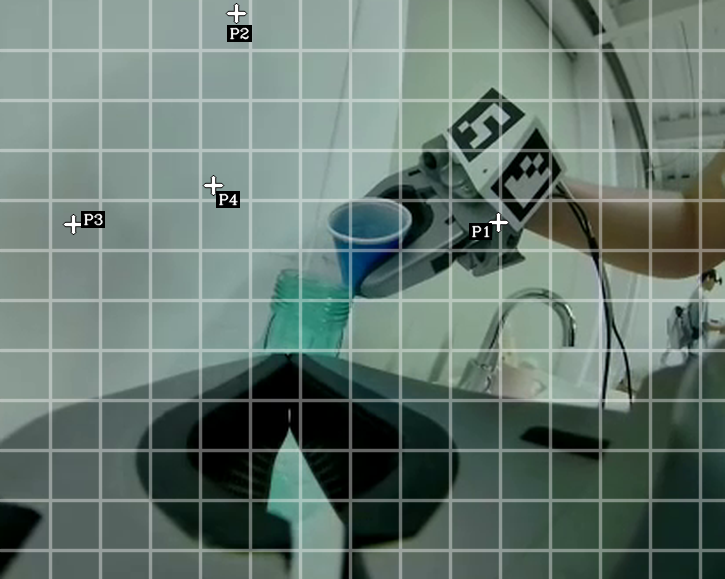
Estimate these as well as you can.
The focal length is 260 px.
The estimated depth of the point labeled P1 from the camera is 193 mm.
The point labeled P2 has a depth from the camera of 186 mm.
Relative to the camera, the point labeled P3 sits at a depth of 164 mm.
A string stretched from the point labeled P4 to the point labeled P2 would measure 232 mm.
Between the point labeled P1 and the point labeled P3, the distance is 396 mm.
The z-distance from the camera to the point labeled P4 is 237 mm.
